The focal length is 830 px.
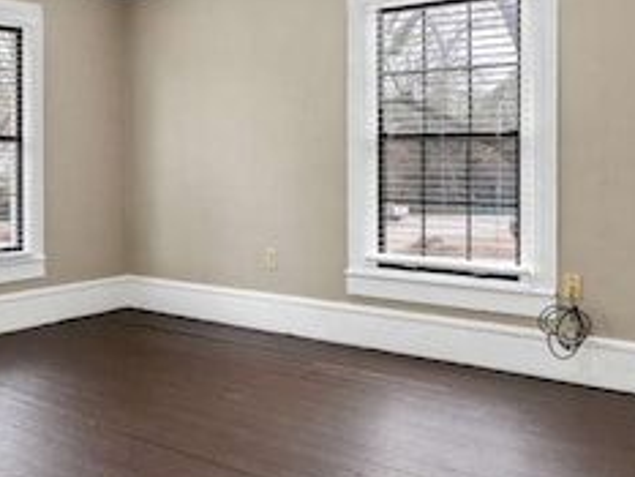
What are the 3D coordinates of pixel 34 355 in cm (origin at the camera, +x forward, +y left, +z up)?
(474, 168, -71)

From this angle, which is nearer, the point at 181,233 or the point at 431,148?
the point at 431,148

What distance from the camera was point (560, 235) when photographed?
482 cm

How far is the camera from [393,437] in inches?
149

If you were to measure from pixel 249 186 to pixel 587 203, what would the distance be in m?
2.07

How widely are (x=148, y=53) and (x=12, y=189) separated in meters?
1.54

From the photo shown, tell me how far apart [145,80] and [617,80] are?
316 centimetres

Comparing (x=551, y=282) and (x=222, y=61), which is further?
(x=222, y=61)

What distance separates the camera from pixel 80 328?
5558 mm

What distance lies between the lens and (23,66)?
5375 millimetres

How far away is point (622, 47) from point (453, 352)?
1.85 m

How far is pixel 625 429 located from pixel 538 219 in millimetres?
1196

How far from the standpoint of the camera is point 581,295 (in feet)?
15.7

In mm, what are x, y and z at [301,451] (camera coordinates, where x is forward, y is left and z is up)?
(3521, 93, -857)

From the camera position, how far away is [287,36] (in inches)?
217

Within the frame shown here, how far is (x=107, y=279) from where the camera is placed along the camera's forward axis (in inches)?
244

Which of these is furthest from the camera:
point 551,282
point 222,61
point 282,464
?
point 222,61

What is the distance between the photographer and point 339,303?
5472mm

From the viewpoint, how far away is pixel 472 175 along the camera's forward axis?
5.07m

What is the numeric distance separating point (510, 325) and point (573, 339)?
0.31 m

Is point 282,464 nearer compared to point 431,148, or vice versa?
point 282,464

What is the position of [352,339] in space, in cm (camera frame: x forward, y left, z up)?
(542, -18, -62)

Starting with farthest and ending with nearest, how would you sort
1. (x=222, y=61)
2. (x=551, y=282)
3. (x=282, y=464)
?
1. (x=222, y=61)
2. (x=551, y=282)
3. (x=282, y=464)
